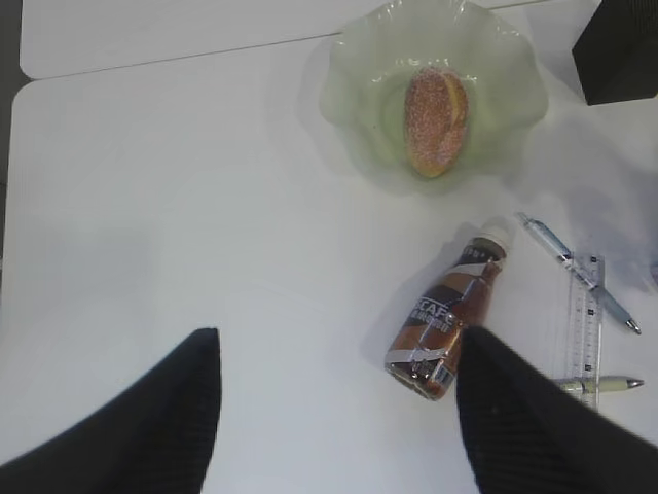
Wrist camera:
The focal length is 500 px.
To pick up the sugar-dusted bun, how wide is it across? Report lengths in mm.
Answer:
57 millimetres
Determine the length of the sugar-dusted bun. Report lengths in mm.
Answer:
105 millimetres
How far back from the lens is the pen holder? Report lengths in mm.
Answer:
482 millimetres
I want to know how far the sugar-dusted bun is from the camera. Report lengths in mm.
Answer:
480 millimetres
